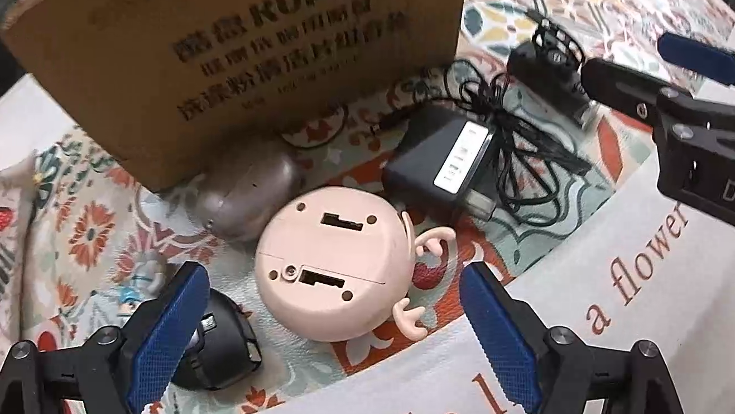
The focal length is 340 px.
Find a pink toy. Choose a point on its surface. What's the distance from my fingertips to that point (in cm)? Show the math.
Where the fingertips would meet: at (333, 261), depth ~ 13.1 cm
Pink toy: at (336, 257), depth ~ 13.2 cm
Ahead = object depth - fingertip depth = 13.2 - 13.1 = 0.1 cm
Right of the fingertips ~ 0.1 cm
Down from the fingertips ~ -0.1 cm
Total distance = sqrt(ahead**2 + right**2 + down**2) = sqrt(0.1**2 + 0.1**2 + (-0.1)**2) = 0.2 cm
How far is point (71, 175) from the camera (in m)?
0.238
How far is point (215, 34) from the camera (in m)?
0.136
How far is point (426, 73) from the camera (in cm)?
22.0
